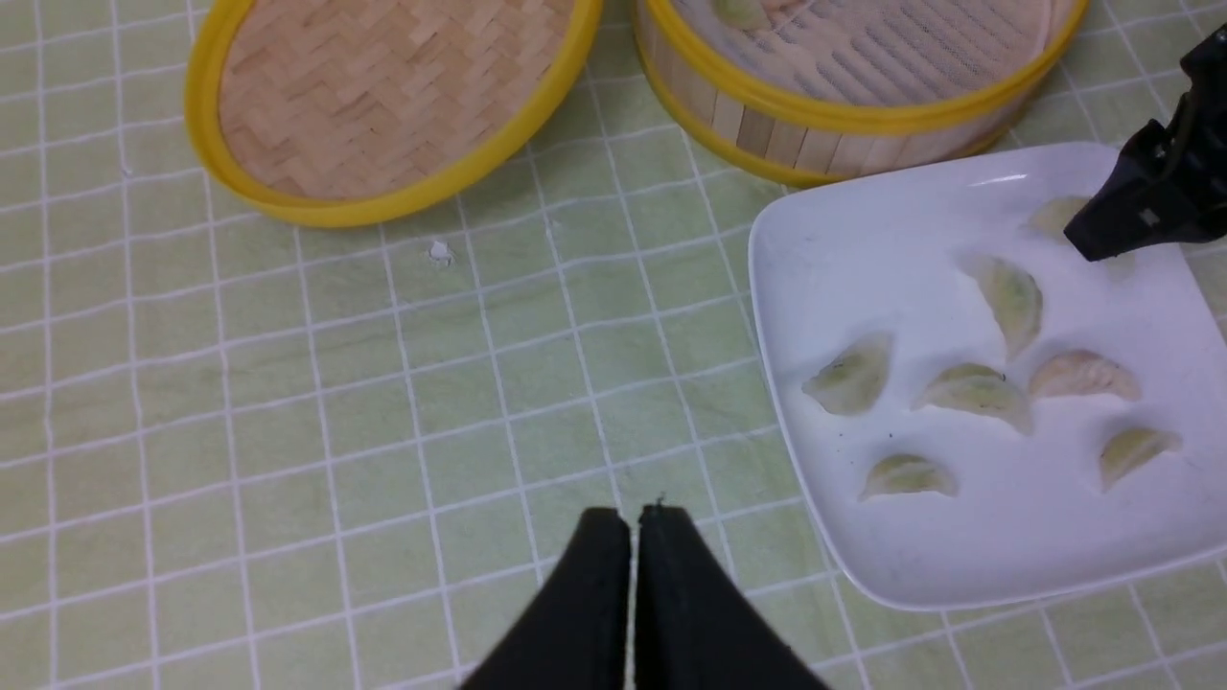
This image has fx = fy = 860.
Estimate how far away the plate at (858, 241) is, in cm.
46.5
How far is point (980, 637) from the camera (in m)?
0.423
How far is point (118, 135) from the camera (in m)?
0.529
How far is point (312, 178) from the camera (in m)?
0.488
